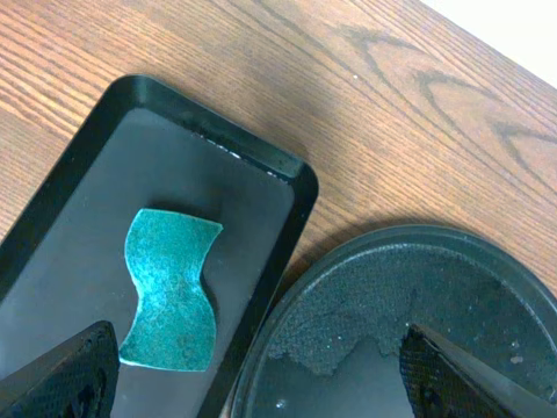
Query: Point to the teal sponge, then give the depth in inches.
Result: (171,292), 10.9 in
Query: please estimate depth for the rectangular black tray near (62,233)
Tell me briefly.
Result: From the lens, the rectangular black tray near (62,233) is about 11.4 in away.
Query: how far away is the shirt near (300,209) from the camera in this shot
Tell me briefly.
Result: I don't see any shirt in this image.
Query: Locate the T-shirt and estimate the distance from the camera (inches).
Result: The camera can't see the T-shirt from here.
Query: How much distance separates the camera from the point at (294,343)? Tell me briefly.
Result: The point at (294,343) lies at roughly 12.6 in from the camera.
